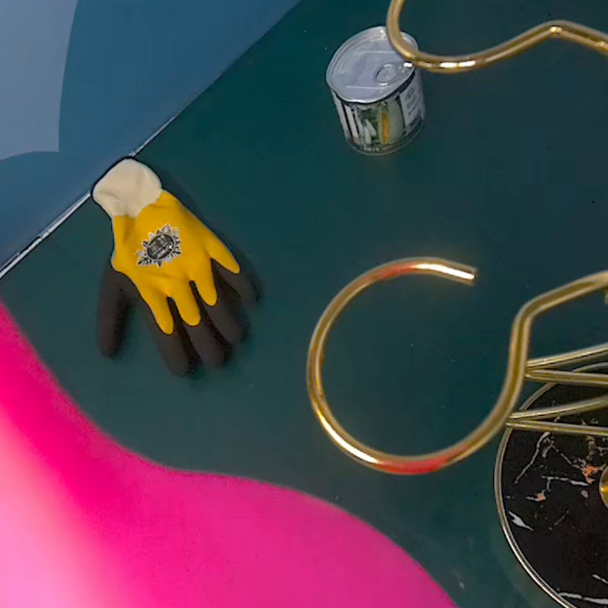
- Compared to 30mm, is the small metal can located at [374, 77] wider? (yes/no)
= Yes
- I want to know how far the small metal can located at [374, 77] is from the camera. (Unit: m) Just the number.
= 0.504
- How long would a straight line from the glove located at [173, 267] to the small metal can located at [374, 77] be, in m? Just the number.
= 0.224
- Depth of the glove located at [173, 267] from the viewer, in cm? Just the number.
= 55.1
